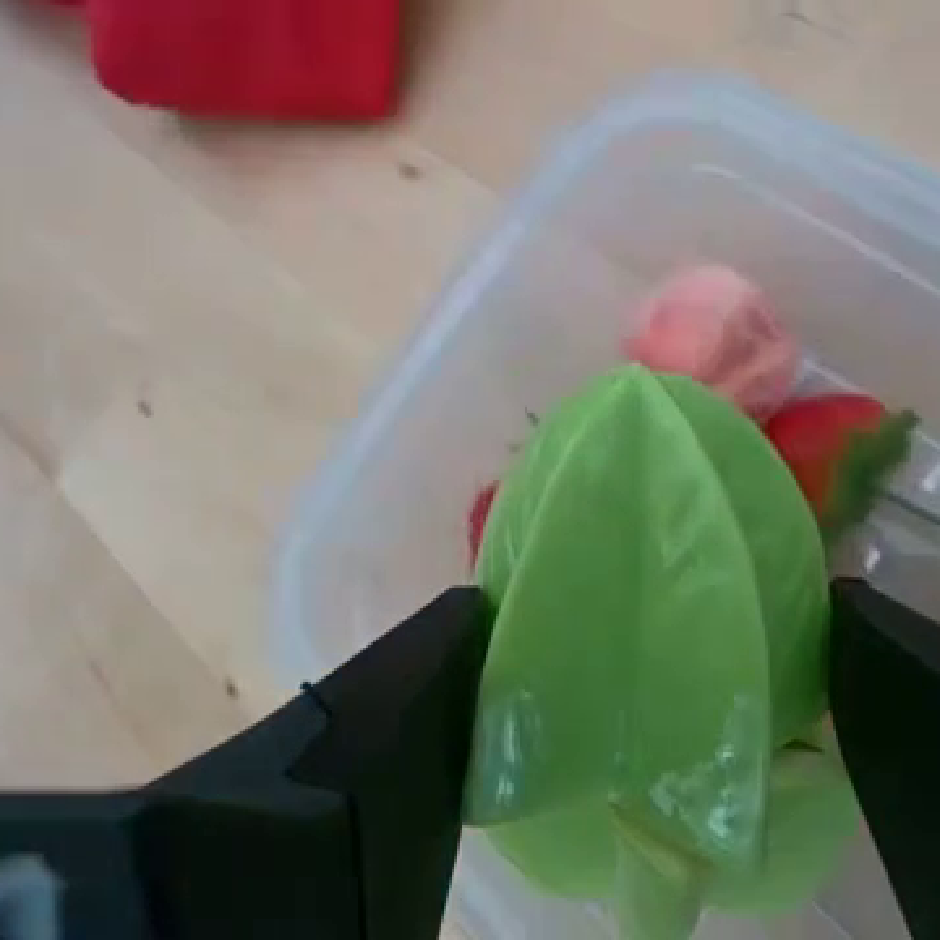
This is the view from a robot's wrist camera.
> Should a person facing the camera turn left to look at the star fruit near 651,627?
yes
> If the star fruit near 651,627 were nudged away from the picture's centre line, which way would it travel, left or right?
right
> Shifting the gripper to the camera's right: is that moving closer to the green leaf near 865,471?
yes
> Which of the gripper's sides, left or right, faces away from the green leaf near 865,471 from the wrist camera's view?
left
